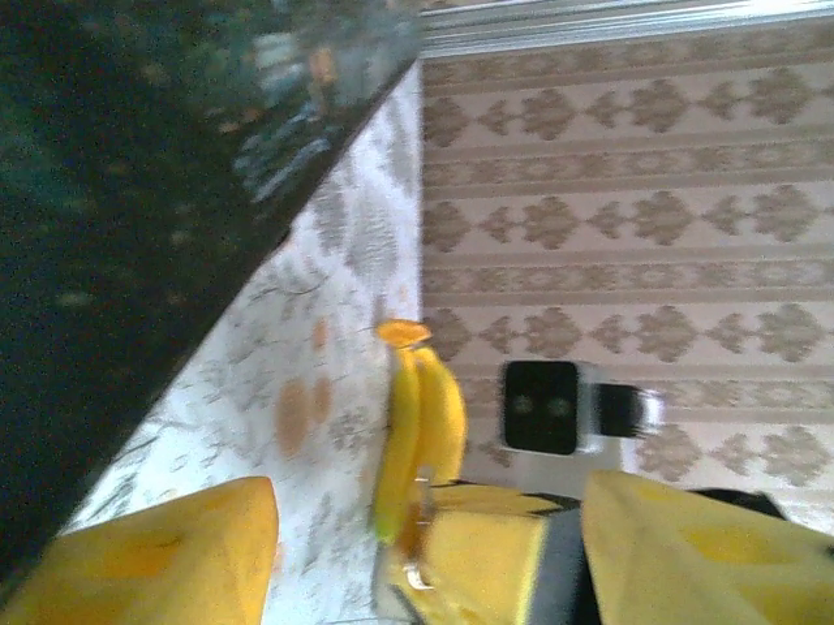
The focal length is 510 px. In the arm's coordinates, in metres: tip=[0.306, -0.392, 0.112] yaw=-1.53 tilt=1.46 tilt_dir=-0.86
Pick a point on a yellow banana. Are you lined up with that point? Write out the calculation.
Yellow banana: pixel (404, 404)
Where the gripper would land if lowered vertically: left of the picture
Error right in the picture ≈ 0.351 m
Error up in the picture ≈ 0.032 m
Picture right, in the arm's axes = (cos(yaw), sin(yaw)) = (cos(-1.53), sin(-1.53)) = (0.041, -0.999)
Picture up, in the arm's axes = (-sin(yaw), cos(yaw)) = (0.999, 0.041)
Move = error right × picture right + error up × picture up = 0.351 × (0.041, -0.999) + 0.032 × (0.999, 0.041) = (0.046, -0.349) m
New position = tip + move = (0.306, -0.392) + (0.046, -0.349) = (0.352, -0.741) m
Length of the move = √(0.046² + (-0.349)²) = 0.352 m
Lined up (within 0.02 m)? 0.352 ≥ 0.02, so no
